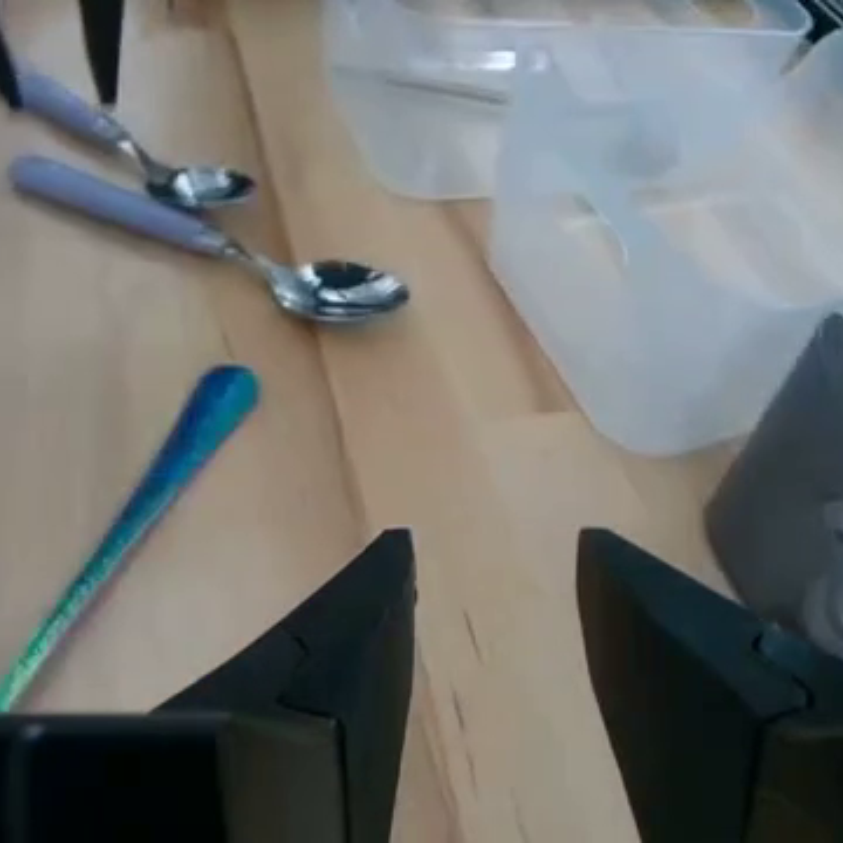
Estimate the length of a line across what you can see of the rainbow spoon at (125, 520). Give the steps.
Physical size ≈ 10.3 cm
Endpoints: (26, 645), (245, 371)
Size in pixels = √((245 − 26)² + (645 − 371)²) = 351 px
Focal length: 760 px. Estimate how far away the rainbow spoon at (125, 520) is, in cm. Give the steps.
Distance from the camera = focal length × physical size / size in pixels = 760 × 10.3 / 351 = 22.3 cm
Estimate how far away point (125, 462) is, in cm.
23.0
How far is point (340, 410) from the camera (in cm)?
25.5
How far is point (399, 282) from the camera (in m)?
0.275
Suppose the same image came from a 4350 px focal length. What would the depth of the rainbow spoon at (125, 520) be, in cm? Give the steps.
Distance from the camera = focal length × physical size / size in pixels = 4350 × 10.3 / 351 = 127.6 cm
